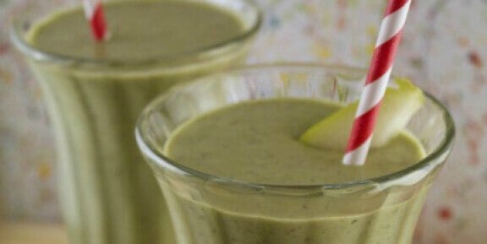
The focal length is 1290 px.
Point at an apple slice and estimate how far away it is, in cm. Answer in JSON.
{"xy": [384, 124], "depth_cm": 37.5}
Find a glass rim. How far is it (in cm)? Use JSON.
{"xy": [328, 187], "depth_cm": 34.1}
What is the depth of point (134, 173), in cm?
44.8
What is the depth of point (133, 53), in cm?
45.5
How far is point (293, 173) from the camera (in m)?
0.361
